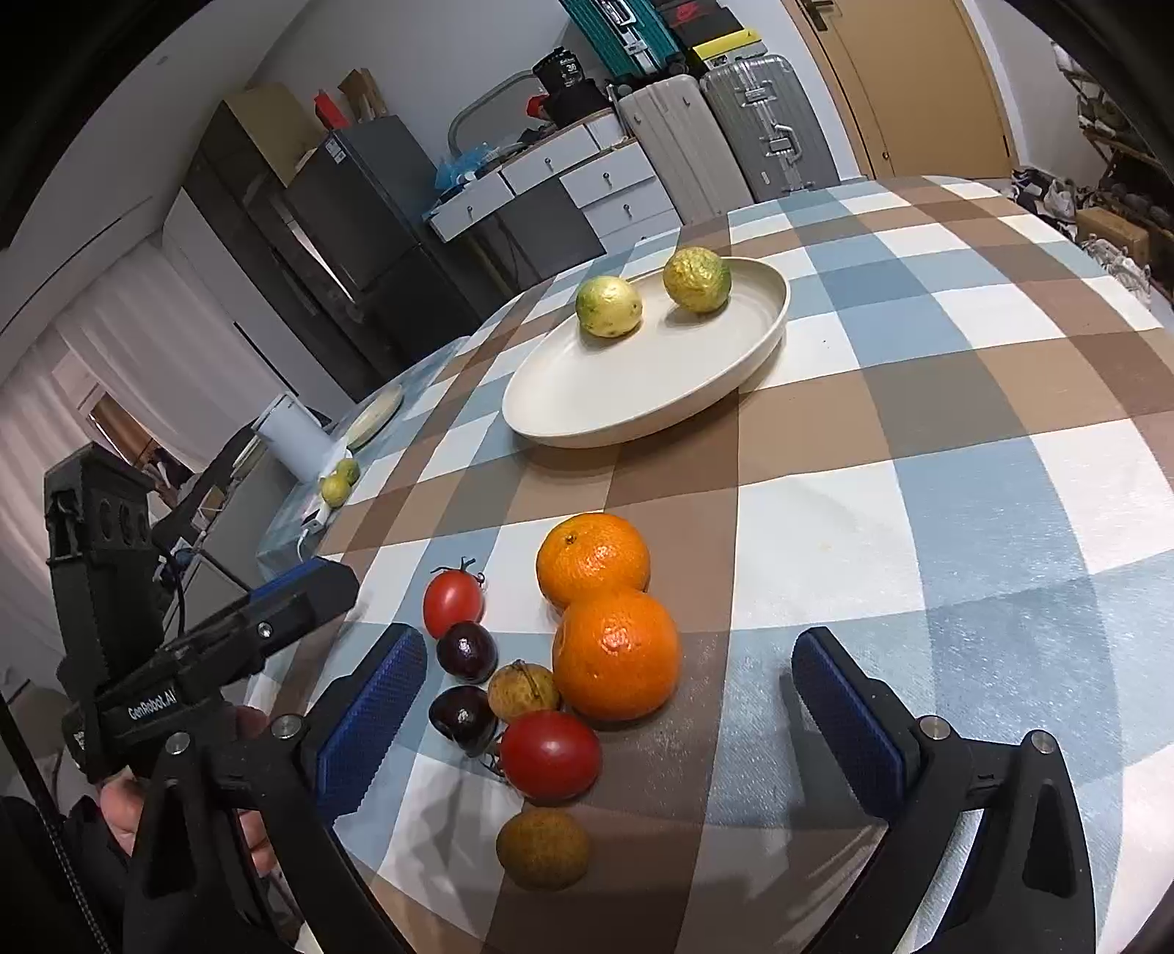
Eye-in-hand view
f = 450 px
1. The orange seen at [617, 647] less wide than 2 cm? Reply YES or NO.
NO
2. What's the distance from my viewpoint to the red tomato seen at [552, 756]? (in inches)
4.6 in
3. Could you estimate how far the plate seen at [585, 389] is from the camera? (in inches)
11.9 in
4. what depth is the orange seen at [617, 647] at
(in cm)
12.0 cm
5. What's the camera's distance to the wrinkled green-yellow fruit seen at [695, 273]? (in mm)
260 mm
